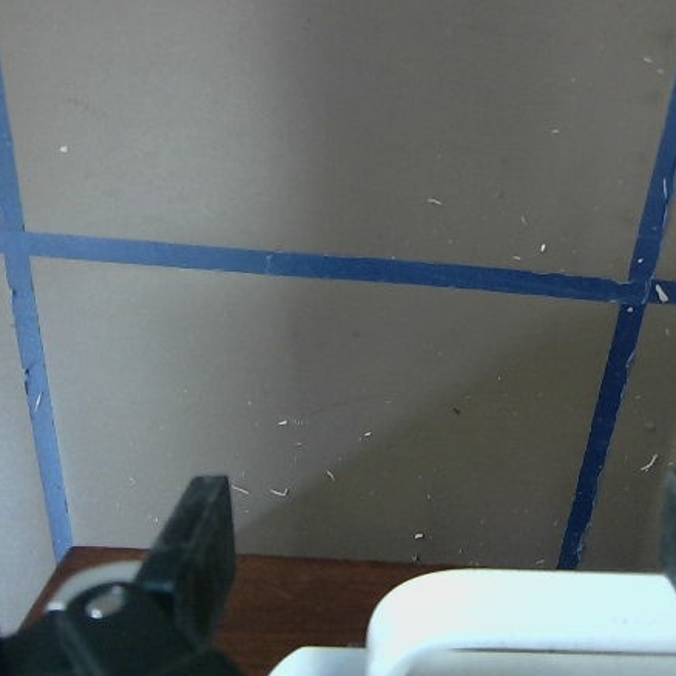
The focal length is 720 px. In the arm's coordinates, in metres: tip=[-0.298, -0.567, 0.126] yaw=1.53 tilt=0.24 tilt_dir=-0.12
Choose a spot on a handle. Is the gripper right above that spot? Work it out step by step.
Handle: at (539, 615)
Going straight down, the gripper lands at: (439, 261)
Error right in the picture: about 0.026 m
Error up in the picture: about -0.060 m
Picture right, in the arm's axes = (cos(yaw), sin(yaw)) = (cos(1.53), sin(1.53)) = (0.041, 0.999)
Picture up, in the arm's axes = (-sin(yaw), cos(yaw)) = (-0.999, 0.041)
Move = error right * picture right + error up * picture up = 0.026 * (0.041, 0.999) + (-0.060) * (-0.999, 0.041) = (0.061, 0.024) m
Goal = tip + move = (-0.298, -0.567) + (0.061, 0.024) = (-0.237, -0.543) m
Distance to move = sqrt(0.061^2 + 0.024^2) = 0.066 m
Lined up (within 0.02 m)? 0.066 >= 0.02, so no
